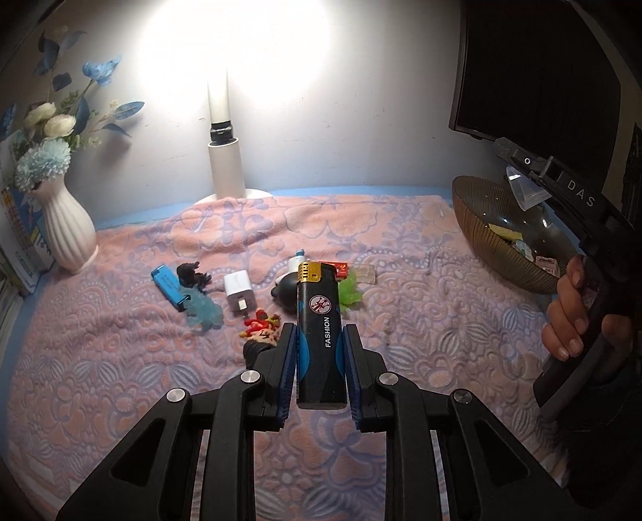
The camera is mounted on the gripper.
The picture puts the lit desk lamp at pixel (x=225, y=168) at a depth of 0.319 m.
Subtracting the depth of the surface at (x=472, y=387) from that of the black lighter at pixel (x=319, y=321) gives -0.060 m.
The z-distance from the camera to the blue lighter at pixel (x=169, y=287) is 0.239 m.
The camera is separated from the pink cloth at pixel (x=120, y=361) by 0.178 m.
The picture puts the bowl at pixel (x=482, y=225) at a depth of 0.238 m.
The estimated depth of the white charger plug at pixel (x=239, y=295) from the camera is 0.225 m.
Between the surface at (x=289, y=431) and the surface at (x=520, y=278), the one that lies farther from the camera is the surface at (x=520, y=278).
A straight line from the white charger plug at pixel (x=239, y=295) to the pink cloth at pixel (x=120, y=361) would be 0.152 m long.
